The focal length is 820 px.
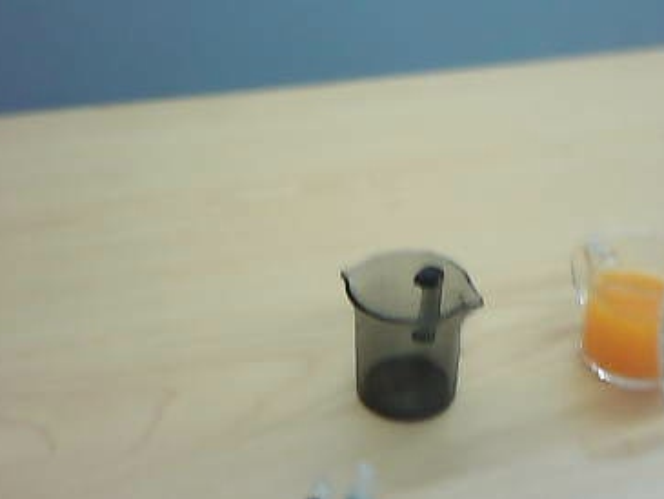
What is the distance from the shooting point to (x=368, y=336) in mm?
379

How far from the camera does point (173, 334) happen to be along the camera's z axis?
0.46 m

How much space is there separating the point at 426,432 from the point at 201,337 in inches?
5.37

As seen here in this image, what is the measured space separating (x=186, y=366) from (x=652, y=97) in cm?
50.7

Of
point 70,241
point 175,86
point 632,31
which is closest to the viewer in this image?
point 70,241

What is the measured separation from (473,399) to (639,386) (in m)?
0.08

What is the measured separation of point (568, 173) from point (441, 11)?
50.82 inches

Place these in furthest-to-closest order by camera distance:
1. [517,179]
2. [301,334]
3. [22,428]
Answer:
[517,179] > [301,334] > [22,428]

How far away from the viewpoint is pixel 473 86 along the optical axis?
751 mm

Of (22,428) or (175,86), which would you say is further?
(175,86)

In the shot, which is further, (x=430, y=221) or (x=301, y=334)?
(x=430, y=221)

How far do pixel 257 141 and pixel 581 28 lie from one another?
152.4 centimetres

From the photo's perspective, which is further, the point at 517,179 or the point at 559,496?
the point at 517,179

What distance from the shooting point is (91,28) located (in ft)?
5.24

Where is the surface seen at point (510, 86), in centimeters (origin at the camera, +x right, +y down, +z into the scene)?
(16.5, -15.2, 75.0)

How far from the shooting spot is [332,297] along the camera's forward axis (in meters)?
0.48

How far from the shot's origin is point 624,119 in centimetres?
68.2

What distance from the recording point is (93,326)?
463 mm

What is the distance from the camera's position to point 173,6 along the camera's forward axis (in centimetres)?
161.8

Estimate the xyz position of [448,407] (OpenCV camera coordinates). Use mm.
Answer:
(56, 76, 399)

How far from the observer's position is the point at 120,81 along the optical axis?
65.56 inches

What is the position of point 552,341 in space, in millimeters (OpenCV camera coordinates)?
(119, 50, 441)

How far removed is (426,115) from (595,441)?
378 mm
